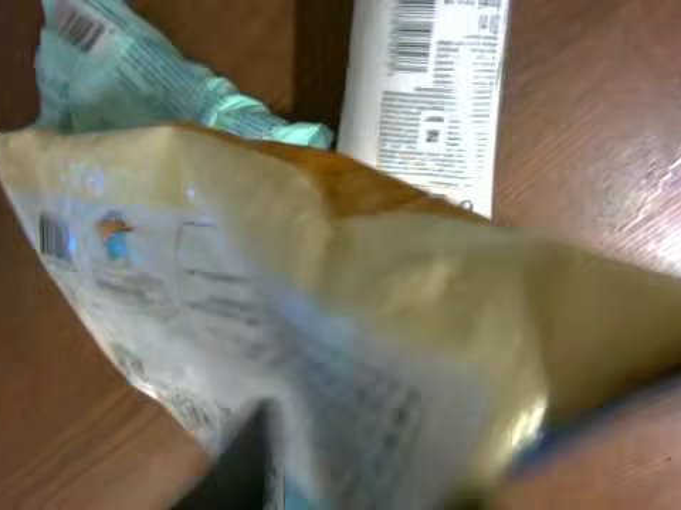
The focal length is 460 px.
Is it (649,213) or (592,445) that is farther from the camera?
(592,445)

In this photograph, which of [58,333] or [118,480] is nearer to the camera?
[58,333]

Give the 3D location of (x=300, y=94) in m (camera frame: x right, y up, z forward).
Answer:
(-0.017, 0.068, 0.194)

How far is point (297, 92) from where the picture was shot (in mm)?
194

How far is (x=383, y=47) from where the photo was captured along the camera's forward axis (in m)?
0.148

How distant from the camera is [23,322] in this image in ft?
0.813

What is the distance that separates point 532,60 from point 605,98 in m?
0.033

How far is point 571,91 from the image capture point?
0.184 meters

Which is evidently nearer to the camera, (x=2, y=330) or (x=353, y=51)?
(x=353, y=51)

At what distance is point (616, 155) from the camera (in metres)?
0.189

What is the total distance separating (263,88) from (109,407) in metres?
0.197

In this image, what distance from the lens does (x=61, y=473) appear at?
27.9 cm

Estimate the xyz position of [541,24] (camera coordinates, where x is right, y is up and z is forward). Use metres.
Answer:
(0.077, 0.089, 0.177)

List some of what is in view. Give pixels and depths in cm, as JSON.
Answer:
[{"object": "teal foil packet", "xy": [132, 85], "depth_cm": 17.8}, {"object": "white printed tube", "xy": [423, 85], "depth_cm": 14.9}]

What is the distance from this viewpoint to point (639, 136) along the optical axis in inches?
7.33

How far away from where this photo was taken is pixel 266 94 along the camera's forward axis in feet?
0.643

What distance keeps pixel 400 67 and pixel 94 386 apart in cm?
23.4
